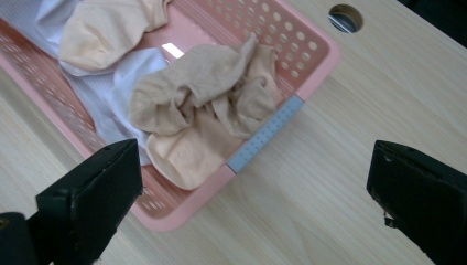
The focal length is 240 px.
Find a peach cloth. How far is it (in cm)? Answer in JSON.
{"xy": [219, 81], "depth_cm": 22.5}
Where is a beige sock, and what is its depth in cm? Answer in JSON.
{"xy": [107, 23], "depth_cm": 24.5}
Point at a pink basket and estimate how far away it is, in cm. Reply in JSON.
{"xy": [208, 21], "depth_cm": 29.8}
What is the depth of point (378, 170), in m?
0.085
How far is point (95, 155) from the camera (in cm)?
7.7
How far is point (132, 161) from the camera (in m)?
0.085
